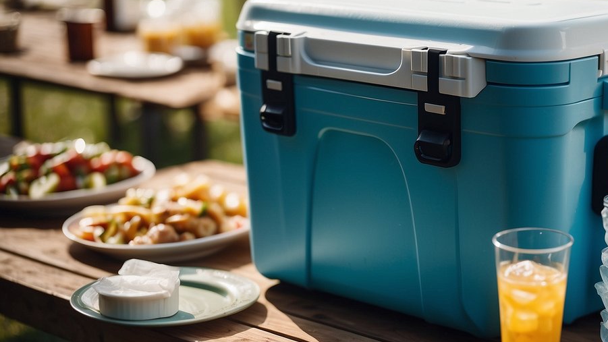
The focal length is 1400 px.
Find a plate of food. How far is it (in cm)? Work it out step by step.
Position in the image: (164, 222)
Edge pixels: (64, 232), (245, 214)
Size in the image = √((245 - 64)² + (232 - 214)²) = 182 px
Physical size ≈ 22.1 cm
Depth = focal length × physical size / size in the image = 1400 × 22.1 / 182 = 170.0 cm
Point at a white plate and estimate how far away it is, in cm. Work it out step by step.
Position in the image: (192, 297)
Edge pixels: (74, 309), (260, 291)
Size in the image = √((260 - 74)² + (309 - 291)²) = 187 px
Physical size ≈ 20.3 cm
Depth = focal length × physical size / size in the image = 1400 × 20.3 / 187 = 152.0 cm
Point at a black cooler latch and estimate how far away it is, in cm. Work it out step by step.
Position in the image: (437, 120)
Edge pixels: (432, 48), (440, 166)
Size in the image = √((440 - 432)² + (166 - 48)²) = 118 px
Physical size ≈ 11.5 cm
Depth = focal length × physical size / size in the image = 1400 × 11.5 / 118 = 136.4 cm
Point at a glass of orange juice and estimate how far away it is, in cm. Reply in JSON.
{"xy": [531, 298], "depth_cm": 128.5}
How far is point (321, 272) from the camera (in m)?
1.53
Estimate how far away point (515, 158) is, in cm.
134.5
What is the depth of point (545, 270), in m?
1.29
